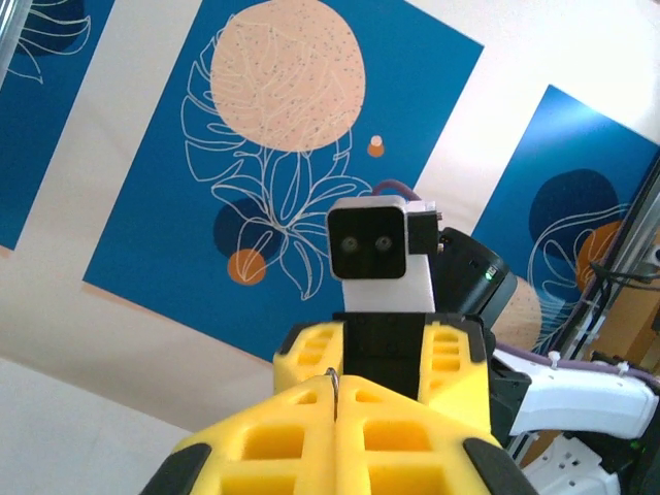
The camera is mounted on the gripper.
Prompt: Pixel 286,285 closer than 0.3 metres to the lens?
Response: No

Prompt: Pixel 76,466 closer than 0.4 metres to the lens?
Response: No

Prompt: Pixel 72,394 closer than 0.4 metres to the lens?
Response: No

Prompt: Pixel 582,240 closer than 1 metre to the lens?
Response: Yes

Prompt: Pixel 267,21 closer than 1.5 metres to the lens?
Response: Yes

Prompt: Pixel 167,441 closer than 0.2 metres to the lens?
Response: No

